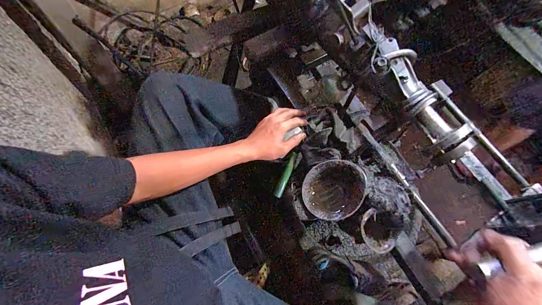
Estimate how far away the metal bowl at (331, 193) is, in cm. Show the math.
Edges: (301, 189), (367, 189)
Actual span ~ 13.4 cm
Span in pixels = 367 - 301 = 66 px
Focal length ~ 250 px
Distance from the camera = focal length * actual span / span in pixels = 250 * 13.4 / 66 = 50.8 cm
